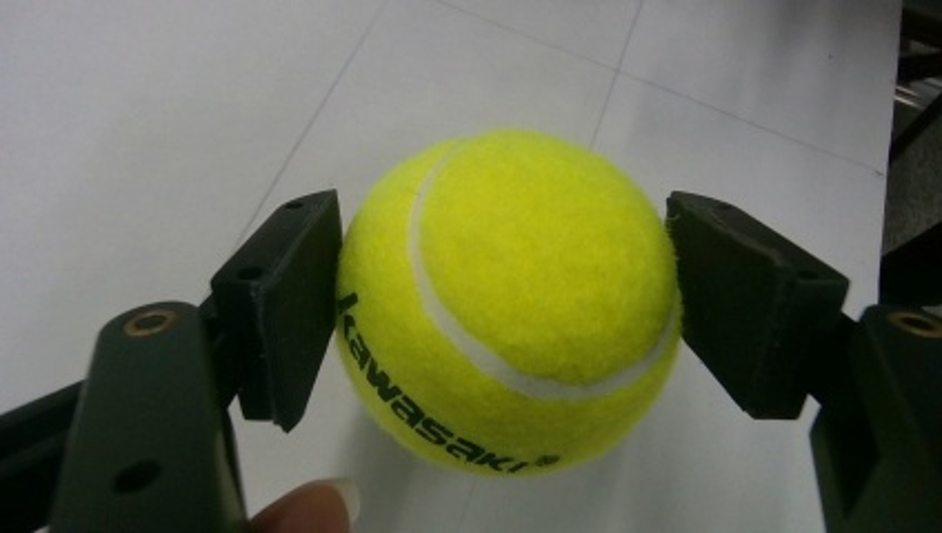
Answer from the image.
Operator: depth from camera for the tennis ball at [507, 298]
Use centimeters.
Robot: Maybe 7.8 cm.
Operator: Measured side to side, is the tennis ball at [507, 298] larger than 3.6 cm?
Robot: Yep.
